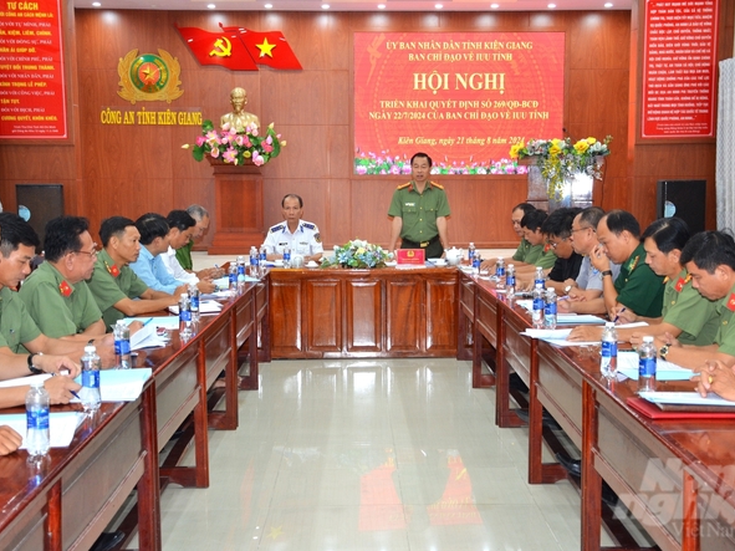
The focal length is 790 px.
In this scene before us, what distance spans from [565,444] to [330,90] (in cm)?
777

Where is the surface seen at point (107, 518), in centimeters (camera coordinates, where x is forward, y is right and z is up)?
(196, -65, -60)

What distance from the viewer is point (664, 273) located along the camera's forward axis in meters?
3.07

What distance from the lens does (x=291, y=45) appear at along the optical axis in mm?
10574

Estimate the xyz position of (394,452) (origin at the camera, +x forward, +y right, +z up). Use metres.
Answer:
(3.73, 0.13, -0.84)

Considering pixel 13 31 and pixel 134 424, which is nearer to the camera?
pixel 134 424

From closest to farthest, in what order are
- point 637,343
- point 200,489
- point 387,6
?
point 637,343 → point 200,489 → point 387,6

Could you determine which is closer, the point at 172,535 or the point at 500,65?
the point at 172,535

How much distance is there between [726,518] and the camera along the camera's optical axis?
1442 mm

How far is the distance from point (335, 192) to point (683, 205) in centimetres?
461

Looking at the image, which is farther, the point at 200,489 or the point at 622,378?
the point at 200,489

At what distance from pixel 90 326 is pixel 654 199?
6.56 metres

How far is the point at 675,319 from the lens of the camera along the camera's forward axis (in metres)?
2.89

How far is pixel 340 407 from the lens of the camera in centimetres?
450

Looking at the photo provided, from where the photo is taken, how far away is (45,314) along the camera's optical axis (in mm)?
2968

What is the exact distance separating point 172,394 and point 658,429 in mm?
1693

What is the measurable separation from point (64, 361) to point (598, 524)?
1710 mm

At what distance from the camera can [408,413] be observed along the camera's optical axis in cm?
437

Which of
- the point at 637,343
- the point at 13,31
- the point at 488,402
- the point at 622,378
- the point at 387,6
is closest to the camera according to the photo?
the point at 622,378

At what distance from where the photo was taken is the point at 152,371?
2.43m

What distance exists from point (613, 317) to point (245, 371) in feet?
9.39

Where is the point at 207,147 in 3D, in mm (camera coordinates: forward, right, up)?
(8738, -1781, 1422)

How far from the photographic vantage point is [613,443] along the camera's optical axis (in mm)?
2184
